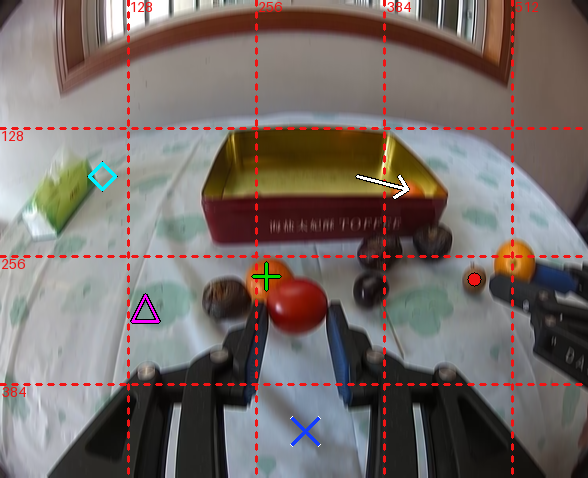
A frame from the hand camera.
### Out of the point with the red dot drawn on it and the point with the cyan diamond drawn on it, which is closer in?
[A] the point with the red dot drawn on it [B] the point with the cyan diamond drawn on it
A

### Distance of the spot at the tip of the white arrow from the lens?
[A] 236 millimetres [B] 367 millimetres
A

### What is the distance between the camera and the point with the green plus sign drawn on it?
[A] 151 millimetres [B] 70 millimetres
A

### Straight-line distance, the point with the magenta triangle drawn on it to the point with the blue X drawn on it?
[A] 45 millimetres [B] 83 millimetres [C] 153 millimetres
C

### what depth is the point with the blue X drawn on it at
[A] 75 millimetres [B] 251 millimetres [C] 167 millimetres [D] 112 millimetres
D

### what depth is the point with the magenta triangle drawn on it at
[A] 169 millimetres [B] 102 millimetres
A

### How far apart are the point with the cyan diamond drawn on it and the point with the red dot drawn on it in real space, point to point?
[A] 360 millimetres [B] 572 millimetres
B

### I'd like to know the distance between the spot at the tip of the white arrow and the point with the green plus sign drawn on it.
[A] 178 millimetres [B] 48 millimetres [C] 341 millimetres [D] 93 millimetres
A

